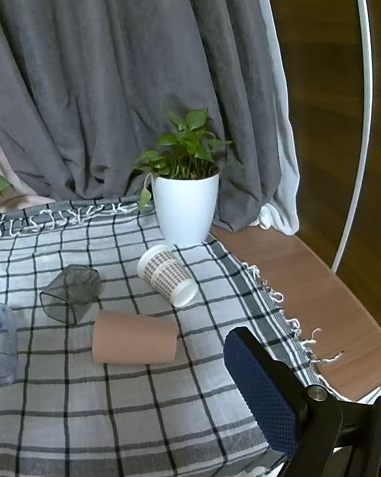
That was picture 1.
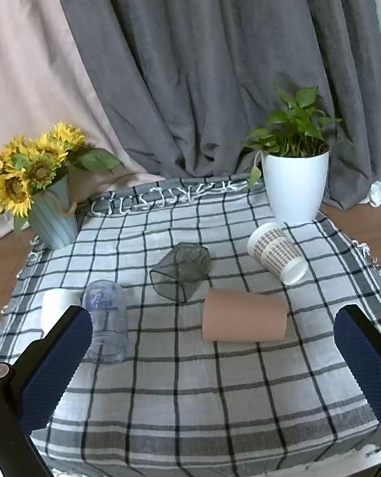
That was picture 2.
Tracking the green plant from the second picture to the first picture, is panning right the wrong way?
yes
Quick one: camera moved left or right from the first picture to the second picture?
left
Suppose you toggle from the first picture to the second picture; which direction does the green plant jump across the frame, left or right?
right
